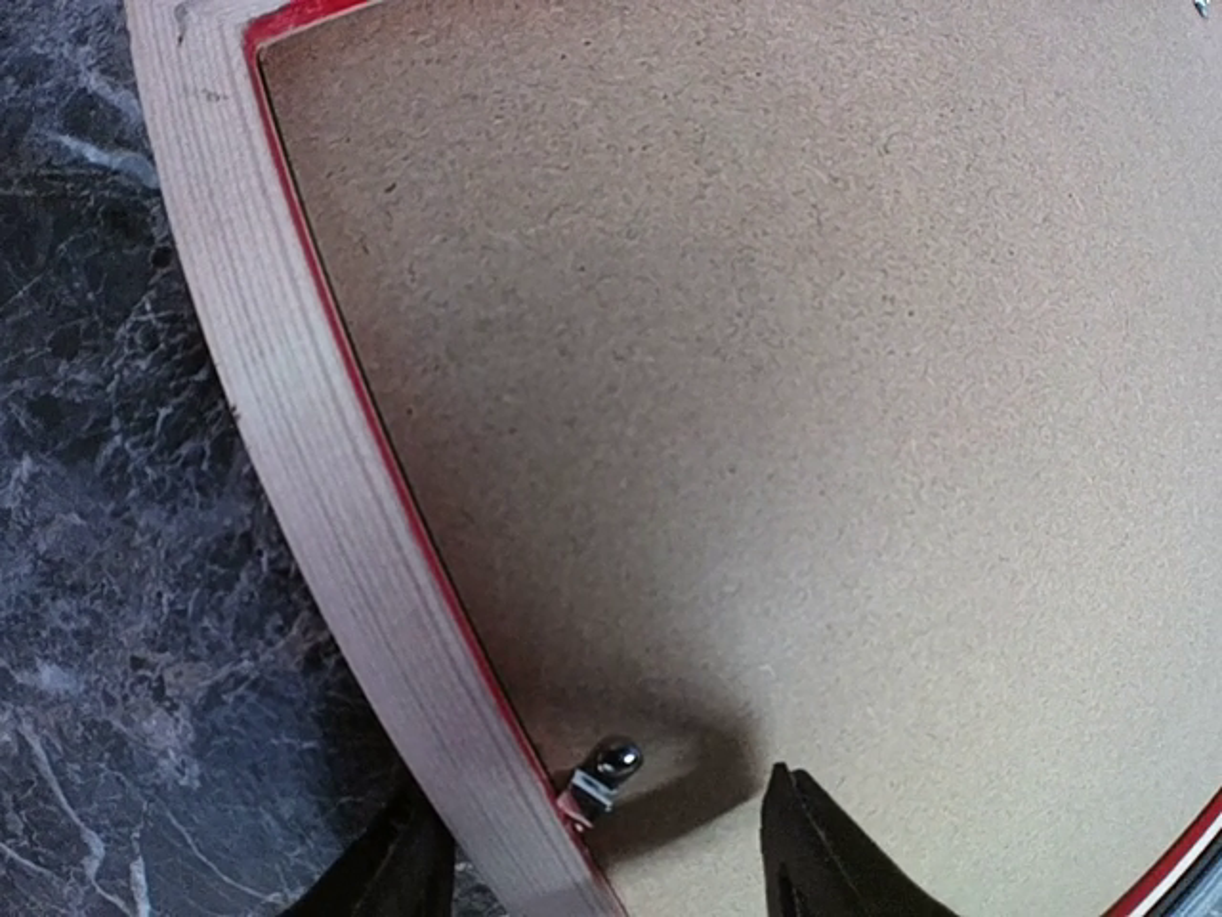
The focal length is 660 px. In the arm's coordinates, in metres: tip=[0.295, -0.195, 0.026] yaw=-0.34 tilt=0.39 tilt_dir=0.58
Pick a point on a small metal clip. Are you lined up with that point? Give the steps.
Small metal clip: pixel (596, 782)
Spot straight below the gripper: (591, 767)
Offset right in the image ≈ 0.001 m
Offset up in the image ≈ -0.003 m
Image right, in the arm's axes = (cos(yaw), sin(yaw)) = (cos(-0.34), sin(-0.34)) = (0.943, -0.333)
Image up, in the arm's axes = (-sin(yaw), cos(yaw)) = (0.333, 0.943)
Move = offset right * image right + offset up * image up = 0.001 * (0.943, -0.333) + (-0.003) * (0.333, 0.943) = (0.000, -0.003) m
Target = tip + move = (0.295, -0.195) + (0.000, -0.003) = (0.295, -0.198) m
Distance to move = sqrt(0.000^2 + (-0.003)^2) = 0.003 m
Lined up (within 0.02 m)? 0.003 < 0.02, so yes
